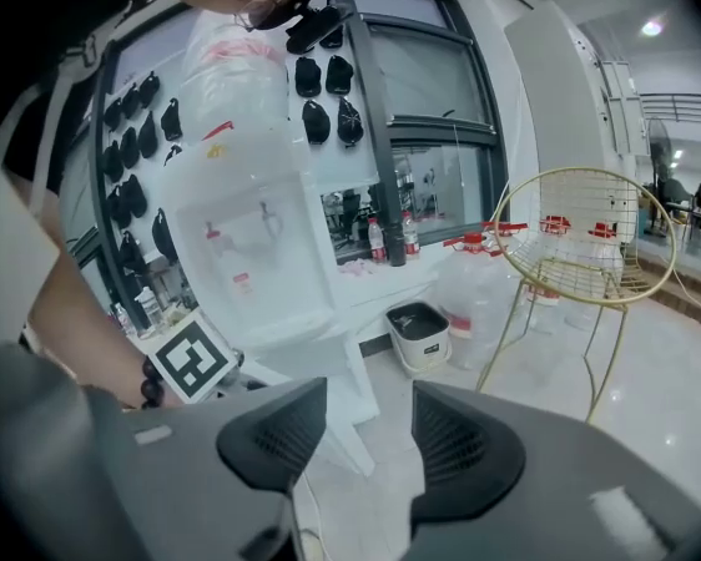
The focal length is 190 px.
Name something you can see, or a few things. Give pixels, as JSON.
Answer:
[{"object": "white water dispenser", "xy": [261, 263]}]

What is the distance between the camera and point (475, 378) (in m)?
0.59

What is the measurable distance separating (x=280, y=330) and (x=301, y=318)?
54 mm

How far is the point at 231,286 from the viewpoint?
378 millimetres

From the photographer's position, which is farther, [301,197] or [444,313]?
[444,313]

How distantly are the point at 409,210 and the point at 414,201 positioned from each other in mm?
69

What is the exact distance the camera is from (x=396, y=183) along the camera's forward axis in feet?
3.01

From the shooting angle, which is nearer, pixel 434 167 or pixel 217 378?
pixel 217 378

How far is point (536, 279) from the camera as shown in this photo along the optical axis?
1.047ft

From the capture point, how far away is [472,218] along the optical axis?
1.30 metres

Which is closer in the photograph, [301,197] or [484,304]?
[301,197]

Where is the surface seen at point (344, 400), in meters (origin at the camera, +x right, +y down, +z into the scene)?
(-0.027, 0.425, 0.600)

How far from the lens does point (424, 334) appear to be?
70.7 centimetres

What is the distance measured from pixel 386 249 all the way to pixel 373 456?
82.6cm

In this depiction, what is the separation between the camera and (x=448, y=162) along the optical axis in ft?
3.64

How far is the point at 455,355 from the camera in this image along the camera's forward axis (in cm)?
65.3

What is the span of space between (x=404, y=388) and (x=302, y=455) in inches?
27.80

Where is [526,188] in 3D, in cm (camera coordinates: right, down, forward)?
(114.0, -62.9, 88.0)
